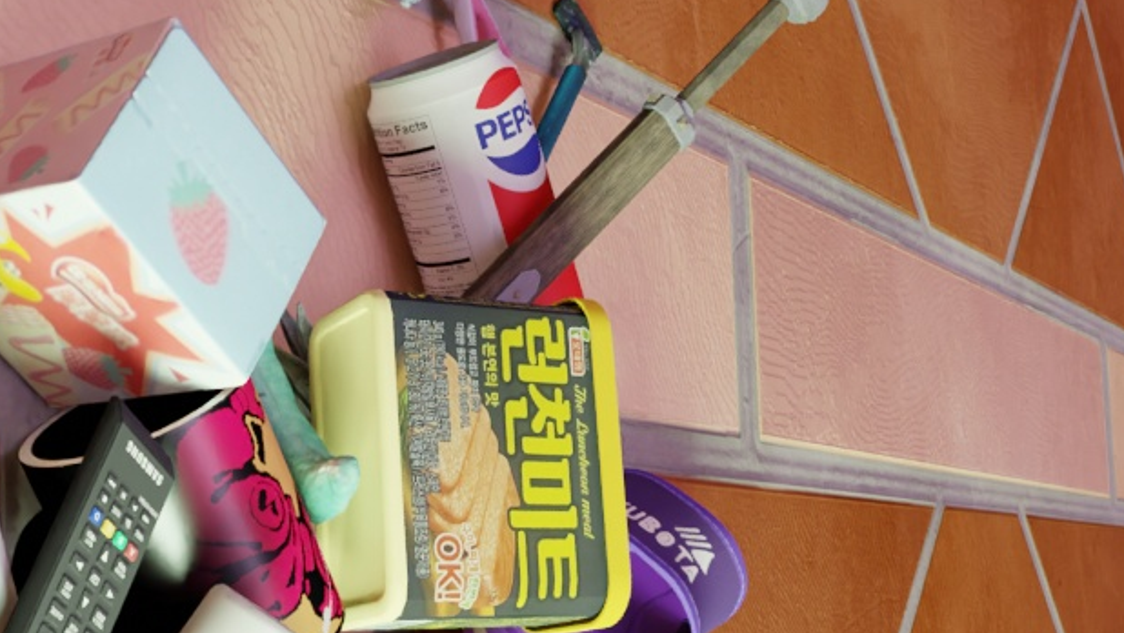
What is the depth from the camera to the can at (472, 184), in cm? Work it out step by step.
Edge pixels: (399, 66), (470, 285)
Actual span across the line of sight ~ 10.5 cm
Span in pixels = sqrt((470 - 399)**2 + (285 - 66)**2) = 230 px
Focal length ~ 1670 px
Distance from the camera = focal length * actual span / span in pixels = 1670 * 10.5 / 230 = 76.2 cm
